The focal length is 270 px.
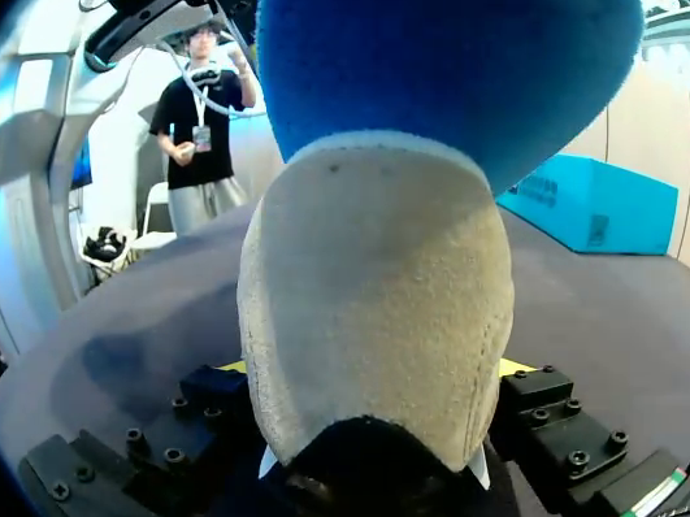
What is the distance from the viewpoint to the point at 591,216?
0.870ft

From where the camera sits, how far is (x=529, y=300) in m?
0.201

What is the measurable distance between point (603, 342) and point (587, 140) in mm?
1973

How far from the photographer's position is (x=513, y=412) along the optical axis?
0.061m

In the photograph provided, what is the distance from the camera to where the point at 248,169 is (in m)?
1.968

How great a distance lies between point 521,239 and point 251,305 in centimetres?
40.9

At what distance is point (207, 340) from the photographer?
0.177m

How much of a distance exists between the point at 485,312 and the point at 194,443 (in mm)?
81

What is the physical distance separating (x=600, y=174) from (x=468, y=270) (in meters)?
0.389

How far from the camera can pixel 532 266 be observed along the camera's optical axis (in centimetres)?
26.4

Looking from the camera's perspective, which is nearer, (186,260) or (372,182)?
(372,182)

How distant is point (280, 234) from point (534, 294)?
244 mm

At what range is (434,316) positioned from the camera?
0.054 meters

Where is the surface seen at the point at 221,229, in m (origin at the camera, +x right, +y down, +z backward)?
(-0.221, -0.051, -0.451)

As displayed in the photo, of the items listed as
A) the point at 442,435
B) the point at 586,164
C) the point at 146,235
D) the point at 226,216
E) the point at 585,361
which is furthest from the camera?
the point at 146,235

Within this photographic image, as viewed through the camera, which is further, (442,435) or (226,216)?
(226,216)

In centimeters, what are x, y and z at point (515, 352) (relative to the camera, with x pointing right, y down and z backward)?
(11.0, 6.3, -14.7)

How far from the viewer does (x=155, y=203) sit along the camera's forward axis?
178.1cm

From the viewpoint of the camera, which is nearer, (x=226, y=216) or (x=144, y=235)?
(x=226, y=216)

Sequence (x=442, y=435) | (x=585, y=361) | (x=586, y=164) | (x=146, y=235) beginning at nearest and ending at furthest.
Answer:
(x=442, y=435) < (x=585, y=361) < (x=586, y=164) < (x=146, y=235)

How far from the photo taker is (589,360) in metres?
0.120

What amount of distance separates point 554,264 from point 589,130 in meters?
1.848

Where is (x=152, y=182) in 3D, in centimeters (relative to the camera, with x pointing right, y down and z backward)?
(-193.2, -72.6, -214.4)
